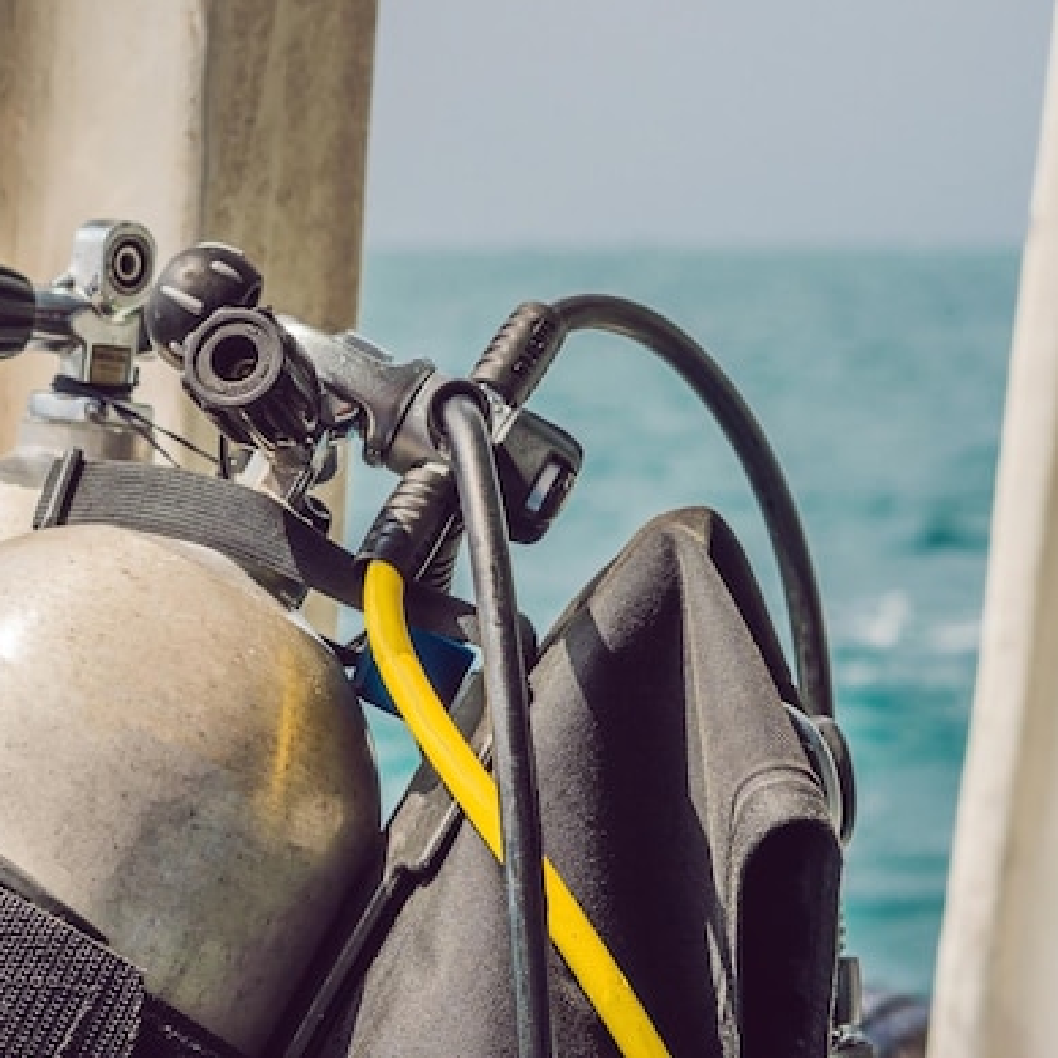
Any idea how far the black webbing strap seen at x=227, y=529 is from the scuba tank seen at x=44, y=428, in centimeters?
That's roughly 17.2 centimeters.
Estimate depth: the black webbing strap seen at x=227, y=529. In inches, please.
Maybe 41.5 inches.
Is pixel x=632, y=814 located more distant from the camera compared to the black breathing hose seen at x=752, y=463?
no
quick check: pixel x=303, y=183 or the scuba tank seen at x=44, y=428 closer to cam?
The scuba tank seen at x=44, y=428, by the look of it.
